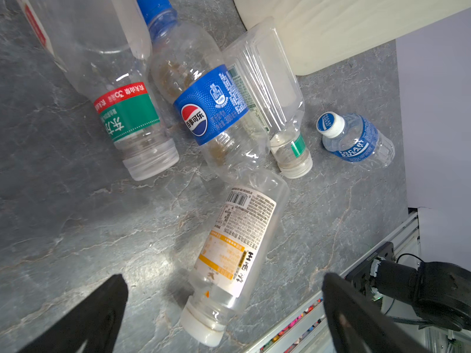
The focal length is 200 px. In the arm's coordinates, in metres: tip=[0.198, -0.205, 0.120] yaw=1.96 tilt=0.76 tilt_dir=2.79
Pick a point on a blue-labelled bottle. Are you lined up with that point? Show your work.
Blue-labelled bottle: pixel (353, 138)
Where the gripper would land if it went straight down: (154, 239)
Error right in the image: about 0.258 m
Error up in the image: about 0.109 m
Image right, in the arm's axes = (cos(yaw), sin(yaw)) = (cos(1.96), sin(1.96)) = (-0.379, 0.925)
Image up, in the arm's axes = (-sin(yaw), cos(yaw)) = (-0.925, -0.379)
Move = error right * image right + error up * image up = 0.258 * (-0.379, 0.925) + 0.109 * (-0.925, -0.379) = (-0.199, 0.197) m
New position = tip + move = (0.198, -0.205) + (-0.199, 0.197) = (-0.001, -0.008) m
Distance to move = sqrt((-0.199)^2 + 0.197^2) = 0.280 m
Lined up (within 0.02 m)? 0.280 >= 0.02, so no
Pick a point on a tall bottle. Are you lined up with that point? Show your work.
Tall bottle: pixel (94, 36)
Where the gripper would land if it went straight down: (154, 239)
Error right in the image: about -0.053 m
Error up in the image: about 0.128 m
Image right, in the arm's axes = (cos(yaw), sin(yaw)) = (cos(1.96), sin(1.96)) = (-0.379, 0.925)
Image up, in the arm's axes = (-sin(yaw), cos(yaw)) = (-0.925, -0.379)
Move = error right * image right + error up * image up = -0.053 * (-0.379, 0.925) + 0.128 * (-0.925, -0.379) = (-0.098, -0.098) m
New position = tip + move = (0.198, -0.205) + (-0.098, -0.098) = (0.100, -0.303) m
Distance to move = sqrt((-0.098)^2 + (-0.098)^2) = 0.139 m
Lined up (within 0.02 m)? 0.139 >= 0.02, so no
